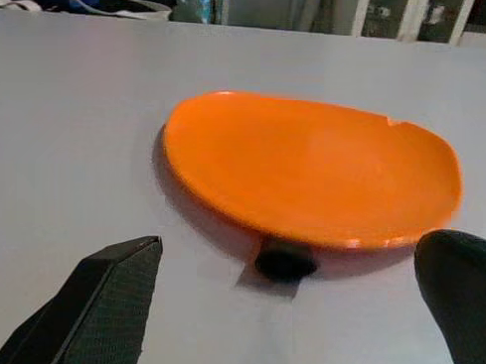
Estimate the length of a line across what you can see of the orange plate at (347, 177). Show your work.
Actual span ≈ 20.2 cm
Opposite edges: (166, 152), (461, 194)
Apparent span = √((461 - 166)² + (194 - 152)²) = 298 px
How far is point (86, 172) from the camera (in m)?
0.255
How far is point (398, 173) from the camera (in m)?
0.311
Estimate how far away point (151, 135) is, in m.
0.310
